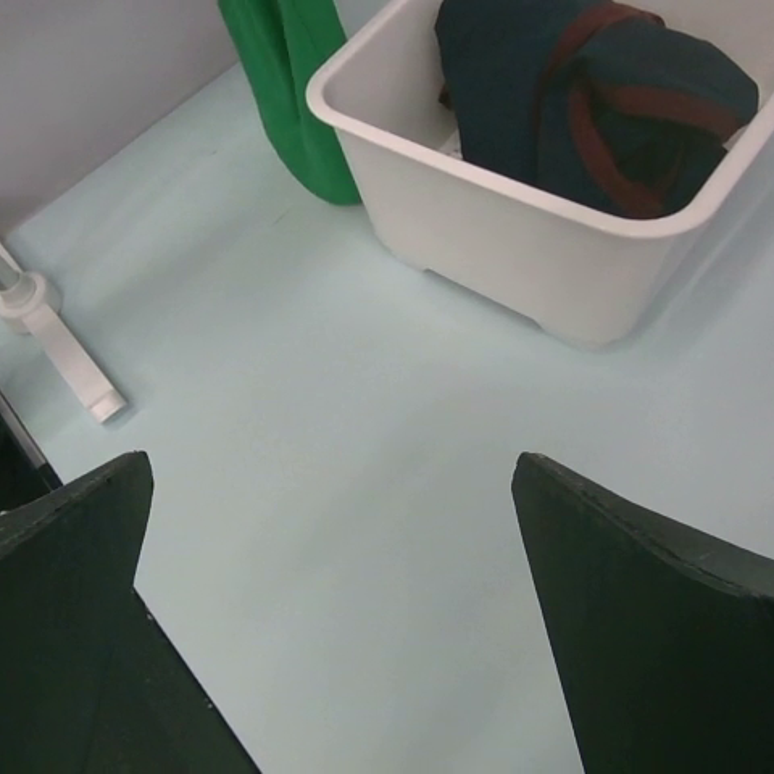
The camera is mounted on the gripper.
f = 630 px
Input: In the approach direction, what's the distance between the fingertips and the white bin @ (581, 270)? Tell me briefly.
Output: Roughly 22.2 cm ahead of the tips.
Input: L/R offset to the white bin @ (581, 270) from the tips? Tell me briefly.
Output: Probably 15.3 cm right.
Input: Along the gripper's pointing direction, how far is the fingertip plane from the dark garment @ (607, 108)? Tell me briefly.
Output: 35.9 cm ahead.
Input: The dark garment @ (607, 108): left or right of the hand? Tell me briefly.
Output: The dark garment @ (607, 108)? right.
